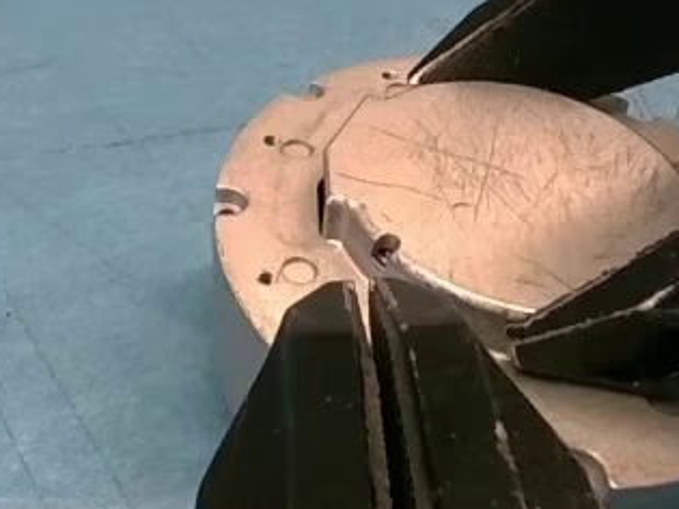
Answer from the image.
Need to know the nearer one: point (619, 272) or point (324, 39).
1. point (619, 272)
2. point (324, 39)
1
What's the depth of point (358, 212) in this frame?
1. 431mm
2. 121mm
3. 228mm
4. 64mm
2
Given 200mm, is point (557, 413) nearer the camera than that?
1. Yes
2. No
1
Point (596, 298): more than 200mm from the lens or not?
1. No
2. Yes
1
